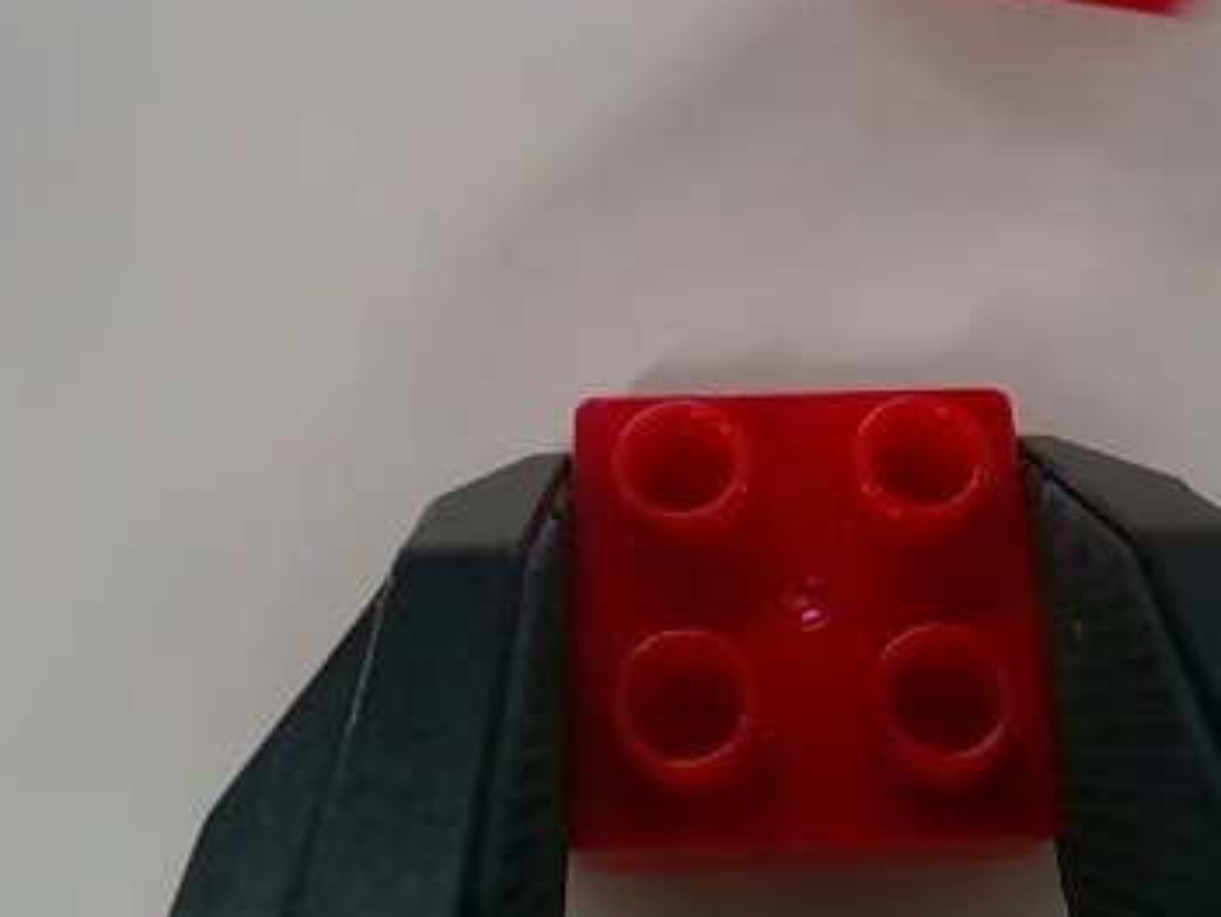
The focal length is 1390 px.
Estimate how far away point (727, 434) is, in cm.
9.2
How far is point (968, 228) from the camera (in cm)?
12.1
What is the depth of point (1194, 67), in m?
0.129
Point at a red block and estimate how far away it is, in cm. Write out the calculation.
Pixel: (804, 674)
Edges: (804, 394), (813, 855)
Size in pixels = sqrt((813 - 804)^2 + (855 - 394)^2) = 461 px
Real size ≈ 3.1 cm
Depth = focal length * real size / size in pixels = 1390 * 3.1 / 461 = 9.3 cm
